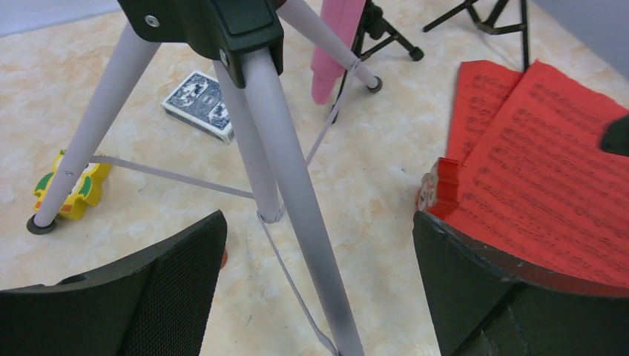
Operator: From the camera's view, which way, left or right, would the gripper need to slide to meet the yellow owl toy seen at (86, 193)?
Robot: left
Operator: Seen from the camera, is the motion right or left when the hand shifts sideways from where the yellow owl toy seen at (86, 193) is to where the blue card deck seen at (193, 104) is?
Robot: right
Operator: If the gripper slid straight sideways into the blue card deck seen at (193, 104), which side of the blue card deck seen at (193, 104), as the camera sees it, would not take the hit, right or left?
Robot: left
